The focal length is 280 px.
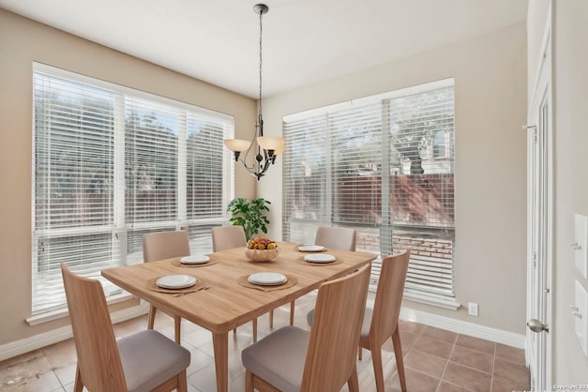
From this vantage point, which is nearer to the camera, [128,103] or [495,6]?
[495,6]

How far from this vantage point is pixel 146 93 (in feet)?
10.7

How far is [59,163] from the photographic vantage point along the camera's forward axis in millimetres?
2637

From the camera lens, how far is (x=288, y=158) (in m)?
4.24

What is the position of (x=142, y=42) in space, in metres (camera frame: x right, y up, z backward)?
(-1.54, 1.56, -2.85)

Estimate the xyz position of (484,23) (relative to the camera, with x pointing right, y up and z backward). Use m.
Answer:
(1.69, 1.53, -2.51)

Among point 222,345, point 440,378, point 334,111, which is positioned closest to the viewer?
point 222,345

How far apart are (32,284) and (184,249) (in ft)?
4.28

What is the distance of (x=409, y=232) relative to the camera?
3.12m

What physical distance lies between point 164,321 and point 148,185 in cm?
153

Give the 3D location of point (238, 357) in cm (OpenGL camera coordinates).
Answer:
(-46, -135, -236)

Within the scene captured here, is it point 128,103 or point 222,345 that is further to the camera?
point 128,103

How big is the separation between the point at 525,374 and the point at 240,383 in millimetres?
2109

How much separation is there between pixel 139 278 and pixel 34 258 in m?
1.56

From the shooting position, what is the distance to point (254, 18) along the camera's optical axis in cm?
245

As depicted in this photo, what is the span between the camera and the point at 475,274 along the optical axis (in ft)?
8.86

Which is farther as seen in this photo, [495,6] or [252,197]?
[252,197]

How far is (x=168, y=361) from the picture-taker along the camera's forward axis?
1.42 m

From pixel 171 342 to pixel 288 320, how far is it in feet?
5.56

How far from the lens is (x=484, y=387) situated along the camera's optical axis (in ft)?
6.49

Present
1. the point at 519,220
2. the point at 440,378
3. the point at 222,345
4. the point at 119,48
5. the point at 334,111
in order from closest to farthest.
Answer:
the point at 222,345
the point at 440,378
the point at 519,220
the point at 119,48
the point at 334,111

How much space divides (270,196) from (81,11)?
2931 mm

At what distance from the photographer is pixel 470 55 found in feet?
8.95
